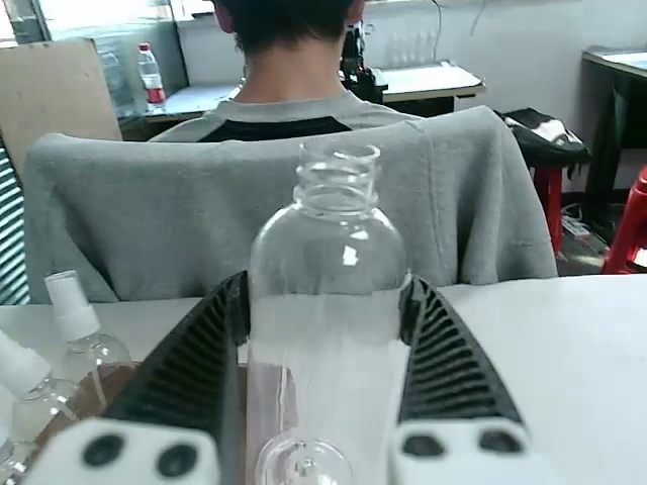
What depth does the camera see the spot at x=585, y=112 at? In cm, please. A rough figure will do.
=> Maybe 219cm.
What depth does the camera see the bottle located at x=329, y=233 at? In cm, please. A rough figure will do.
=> It's 12cm away.
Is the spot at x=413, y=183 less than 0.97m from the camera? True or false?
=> true
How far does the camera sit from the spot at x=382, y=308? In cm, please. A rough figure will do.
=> Its depth is about 13cm.
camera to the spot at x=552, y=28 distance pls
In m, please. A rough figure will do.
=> I'd estimate 2.06m.
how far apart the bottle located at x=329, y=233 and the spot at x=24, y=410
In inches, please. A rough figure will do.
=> The distance is about 9in.
